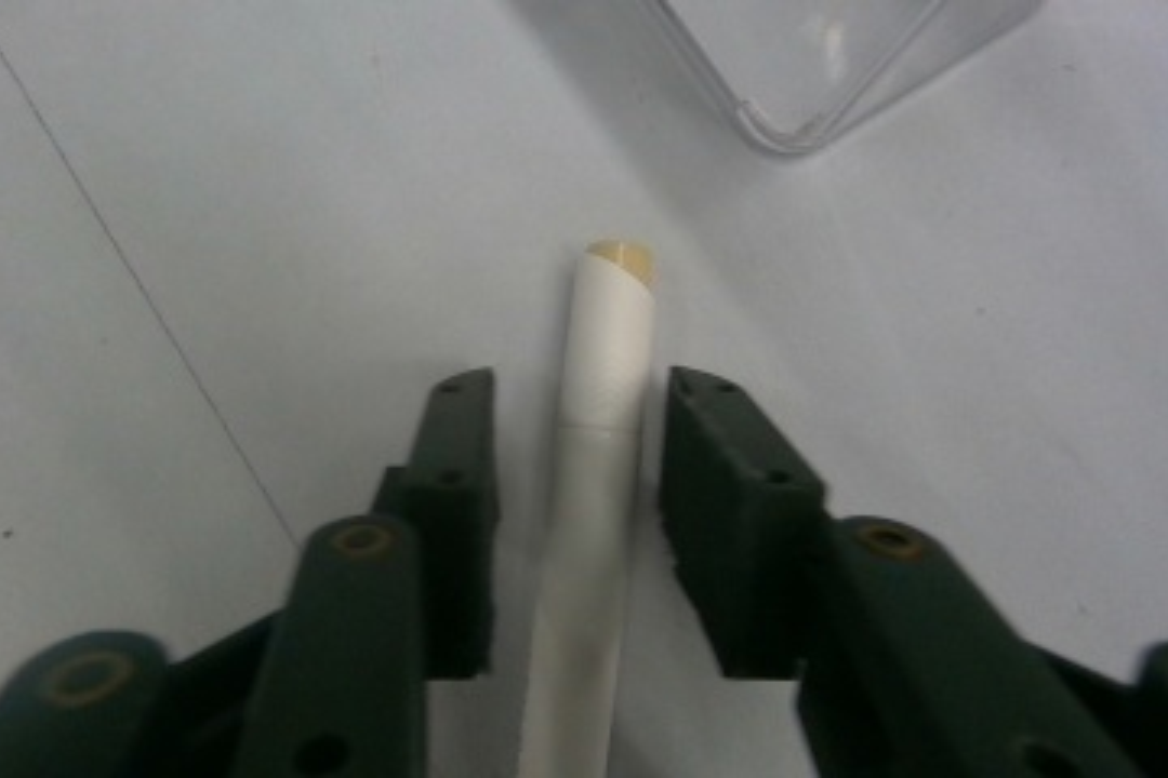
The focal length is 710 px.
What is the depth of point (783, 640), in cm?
7.3
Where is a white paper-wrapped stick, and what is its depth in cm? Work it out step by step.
Position in the image: (579, 624)
Endpoints: (552, 507), (630, 515)
Size in pixels = sqrt((630 - 552)^2 + (515 - 507)^2) = 78 px
Actual size: about 1.1 cm
Depth = focal length * actual size / size in pixels = 710 * 1.1 / 78 = 10.0 cm
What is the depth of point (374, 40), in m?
0.120
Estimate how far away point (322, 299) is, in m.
0.115
